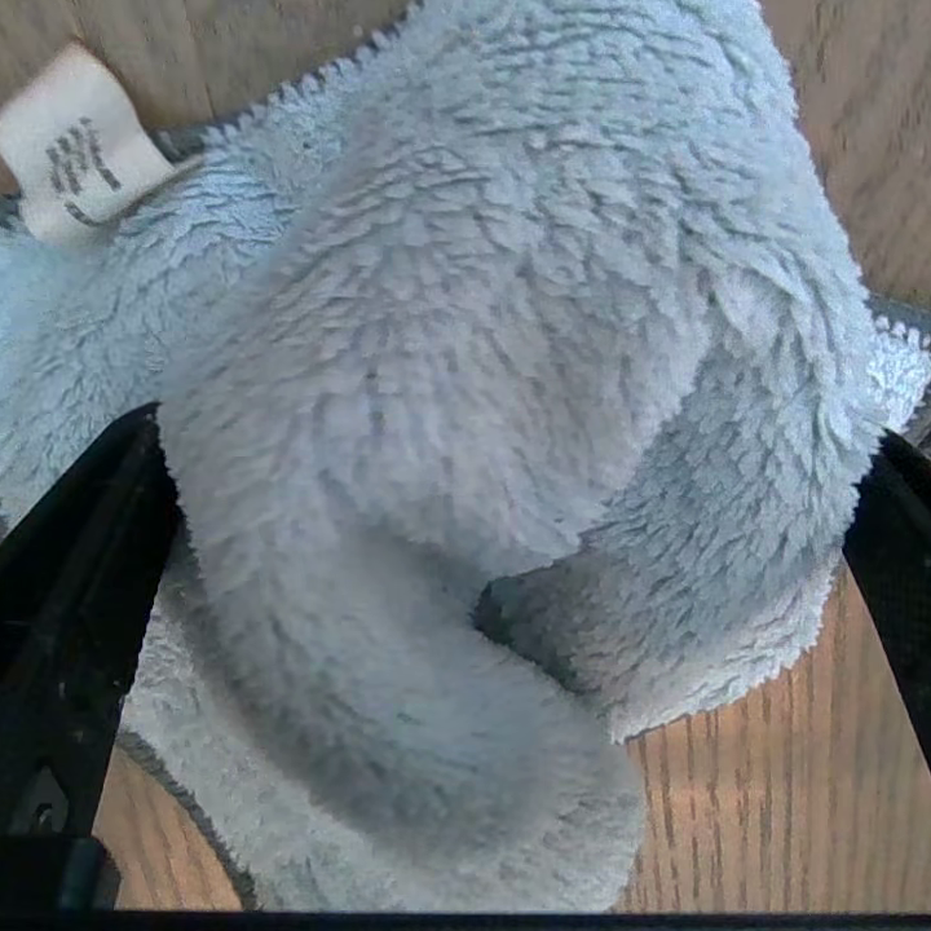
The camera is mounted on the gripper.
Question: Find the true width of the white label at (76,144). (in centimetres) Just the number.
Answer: 2.0

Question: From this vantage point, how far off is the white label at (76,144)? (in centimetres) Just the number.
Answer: 11.3

